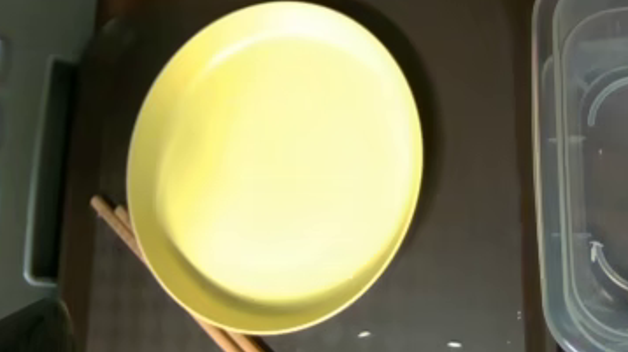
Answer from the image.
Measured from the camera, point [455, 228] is 28.8 centimeters away.
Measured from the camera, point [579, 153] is 26.1 centimeters away.
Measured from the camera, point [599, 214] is 25.8 centimeters away.
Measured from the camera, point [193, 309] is 33.2 centimeters away.
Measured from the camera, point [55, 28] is 38.4 centimeters away.
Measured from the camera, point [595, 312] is 24.8 centimeters away.
